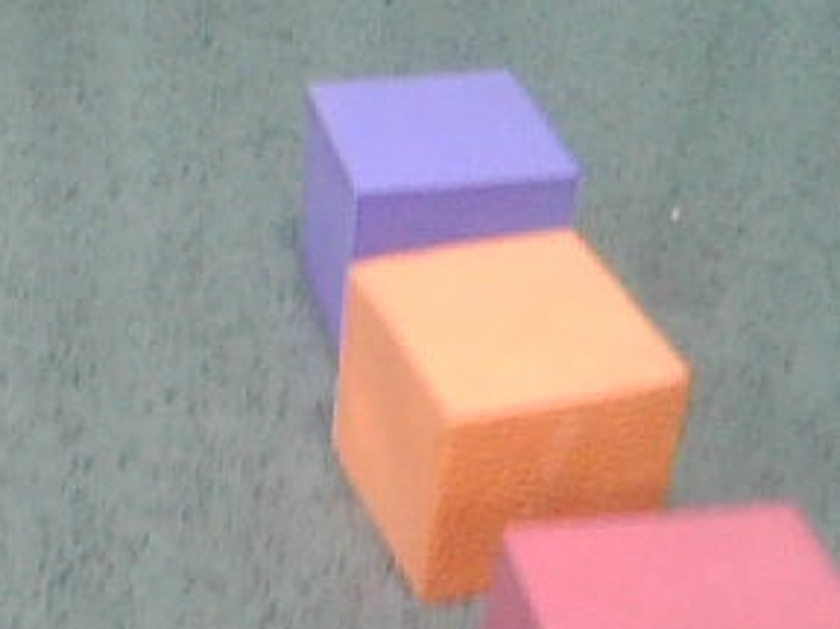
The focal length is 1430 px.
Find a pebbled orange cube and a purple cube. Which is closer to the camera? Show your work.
Pebbled orange cube: pixel (510, 393), depth: about 30.7 cm
Purple cube: pixel (440, 159), depth: about 38.1 cm
Compare the depths: 30.7 < 38.1
Closer: pebbled orange cube
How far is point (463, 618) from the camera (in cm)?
33.9
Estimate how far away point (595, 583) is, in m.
0.266
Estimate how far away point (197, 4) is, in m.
0.587
